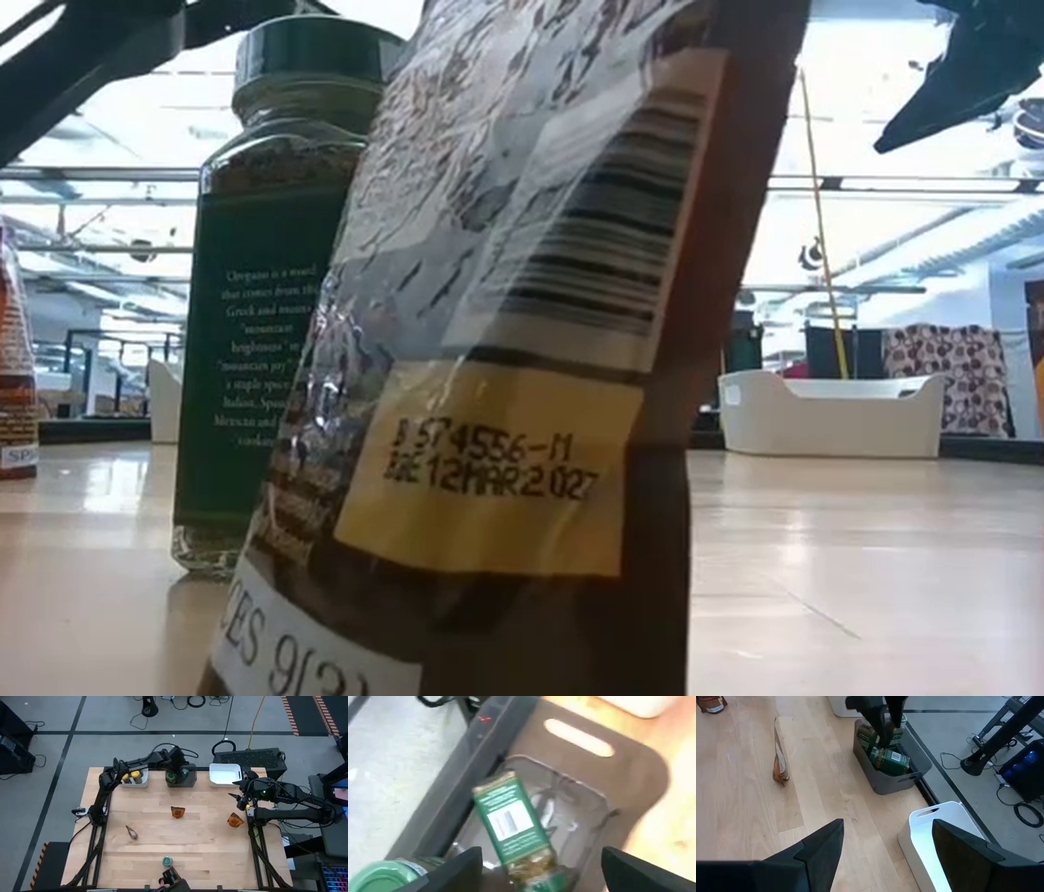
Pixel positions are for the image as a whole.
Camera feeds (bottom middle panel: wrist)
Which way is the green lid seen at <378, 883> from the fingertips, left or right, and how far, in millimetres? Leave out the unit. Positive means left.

+78

